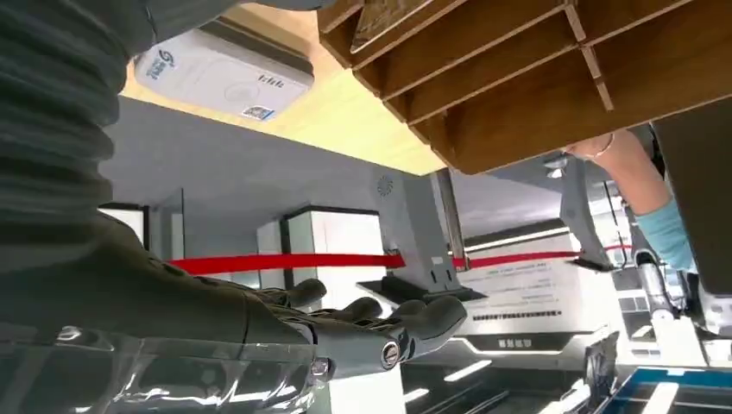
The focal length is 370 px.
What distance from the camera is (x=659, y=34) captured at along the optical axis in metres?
0.20

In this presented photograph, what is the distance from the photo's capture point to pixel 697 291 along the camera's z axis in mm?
1644

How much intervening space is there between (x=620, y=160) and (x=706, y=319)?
1.54m

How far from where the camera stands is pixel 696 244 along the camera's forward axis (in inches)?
8.75

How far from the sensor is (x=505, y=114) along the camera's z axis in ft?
0.81

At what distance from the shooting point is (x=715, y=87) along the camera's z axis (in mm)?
178

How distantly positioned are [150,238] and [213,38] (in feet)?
10.04

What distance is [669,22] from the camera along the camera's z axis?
0.20m

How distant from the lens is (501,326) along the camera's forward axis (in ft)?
23.18

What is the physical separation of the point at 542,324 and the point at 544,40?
7.48m

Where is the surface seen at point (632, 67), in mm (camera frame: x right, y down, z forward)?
(146, -78, 203)

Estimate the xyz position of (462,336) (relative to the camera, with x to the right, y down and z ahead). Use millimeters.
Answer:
(1929, 2564, 7512)

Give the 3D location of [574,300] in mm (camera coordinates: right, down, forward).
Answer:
(3609, 1577, 6438)

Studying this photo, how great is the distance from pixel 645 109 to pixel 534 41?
0.07m

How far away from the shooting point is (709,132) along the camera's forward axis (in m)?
0.24

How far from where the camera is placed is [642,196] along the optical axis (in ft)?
2.21

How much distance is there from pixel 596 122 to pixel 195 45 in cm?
25.8

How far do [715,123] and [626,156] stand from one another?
1.441 feet
